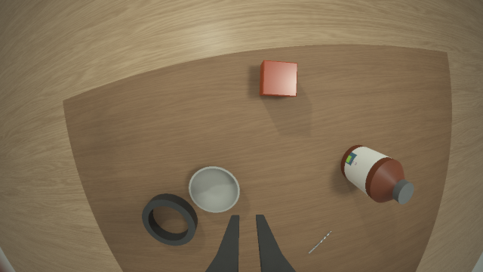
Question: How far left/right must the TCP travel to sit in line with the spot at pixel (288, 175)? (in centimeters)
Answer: right 7.3

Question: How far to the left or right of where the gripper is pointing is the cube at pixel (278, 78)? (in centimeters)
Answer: right 4.3

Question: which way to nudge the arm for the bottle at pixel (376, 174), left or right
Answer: right

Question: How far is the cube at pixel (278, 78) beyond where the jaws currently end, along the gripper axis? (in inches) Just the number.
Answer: 4.8

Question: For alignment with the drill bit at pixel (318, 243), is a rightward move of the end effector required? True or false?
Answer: true

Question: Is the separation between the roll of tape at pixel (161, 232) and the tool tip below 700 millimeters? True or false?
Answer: true

